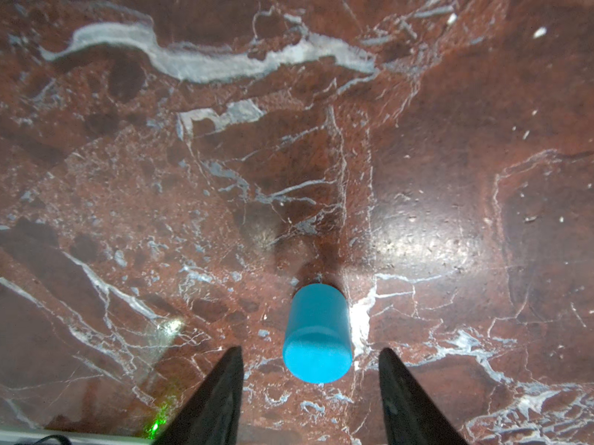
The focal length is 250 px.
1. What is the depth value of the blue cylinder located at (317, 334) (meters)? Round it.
Somewhere near 0.10 meters.
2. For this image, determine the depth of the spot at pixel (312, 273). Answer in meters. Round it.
About 0.13 meters from the camera.
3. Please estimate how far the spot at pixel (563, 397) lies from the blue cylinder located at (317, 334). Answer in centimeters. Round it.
I get 16 centimeters.
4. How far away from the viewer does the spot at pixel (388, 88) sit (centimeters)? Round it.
Around 9 centimeters.
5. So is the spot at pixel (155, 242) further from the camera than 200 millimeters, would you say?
no
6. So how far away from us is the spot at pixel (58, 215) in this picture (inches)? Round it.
I'd estimate 5 inches.
